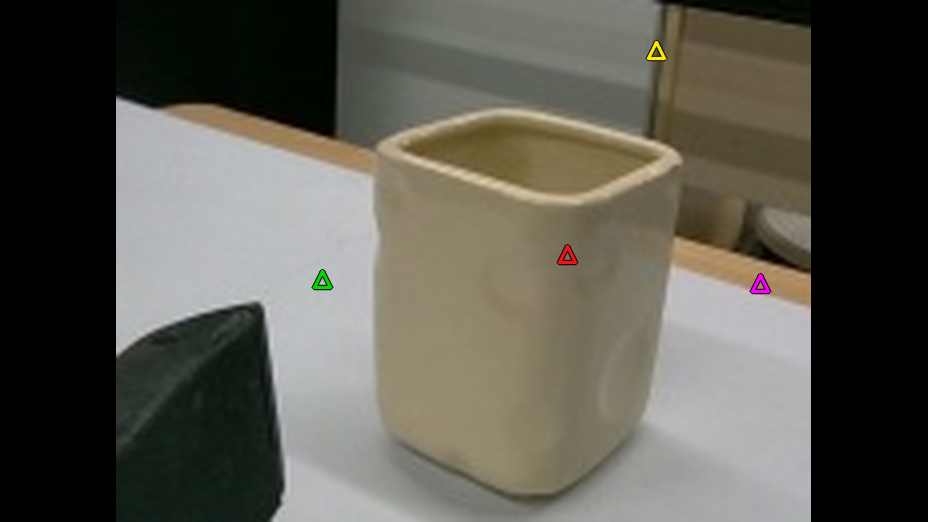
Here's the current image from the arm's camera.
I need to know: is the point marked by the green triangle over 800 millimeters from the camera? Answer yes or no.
No.
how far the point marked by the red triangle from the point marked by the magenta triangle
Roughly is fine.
297 millimeters.
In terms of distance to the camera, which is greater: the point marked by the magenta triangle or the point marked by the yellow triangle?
The point marked by the yellow triangle.
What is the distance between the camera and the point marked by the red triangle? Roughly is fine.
241 millimeters.
